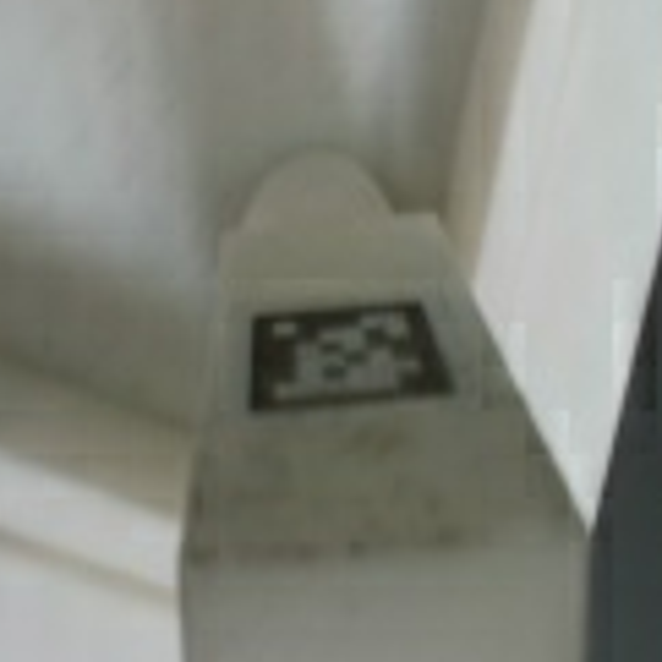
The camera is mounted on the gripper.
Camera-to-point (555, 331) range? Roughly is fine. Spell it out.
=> One hundred thirty-five millimetres.
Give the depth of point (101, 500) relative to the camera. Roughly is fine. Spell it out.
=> One hundred thirty-two millimetres.
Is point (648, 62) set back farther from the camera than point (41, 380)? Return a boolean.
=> False
